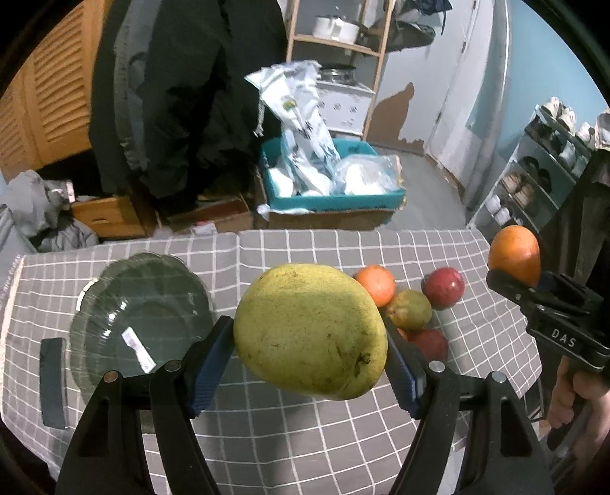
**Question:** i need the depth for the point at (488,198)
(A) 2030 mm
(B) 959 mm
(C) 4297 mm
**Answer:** B

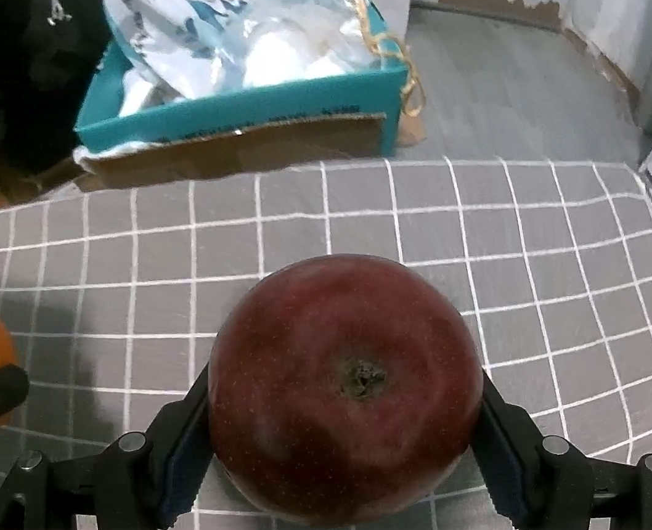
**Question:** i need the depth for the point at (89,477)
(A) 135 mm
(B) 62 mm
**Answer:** B

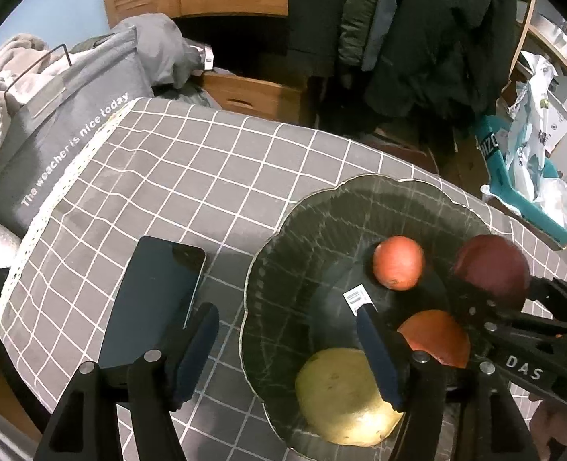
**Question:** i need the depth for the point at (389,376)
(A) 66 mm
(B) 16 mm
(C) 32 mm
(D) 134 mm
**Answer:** A

